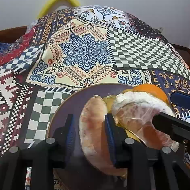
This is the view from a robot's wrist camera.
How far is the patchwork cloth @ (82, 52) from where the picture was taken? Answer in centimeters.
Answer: 28.4 centimeters
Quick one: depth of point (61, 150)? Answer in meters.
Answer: 0.074 meters
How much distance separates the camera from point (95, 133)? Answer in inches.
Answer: 5.3 inches
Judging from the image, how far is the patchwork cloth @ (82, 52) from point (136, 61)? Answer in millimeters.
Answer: 129 millimeters
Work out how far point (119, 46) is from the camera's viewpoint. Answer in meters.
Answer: 0.323 meters
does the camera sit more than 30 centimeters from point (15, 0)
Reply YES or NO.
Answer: YES
